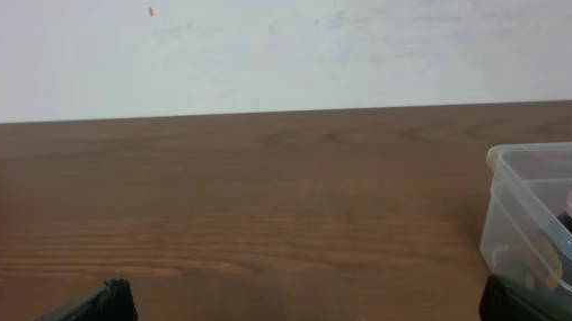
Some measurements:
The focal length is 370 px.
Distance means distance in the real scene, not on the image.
**Question:** Can you estimate how far the point at [150, 308] is from the point at [181, 214]?
**Answer:** Approximately 120 mm

**Question:** Can you estimate how far the point at [115, 291] is from the point at [308, 278]?
**Answer:** Approximately 242 mm

**Question:** Can you estimate how far the point at [552, 83] is from the point at [315, 7]?
**Answer:** Approximately 405 mm

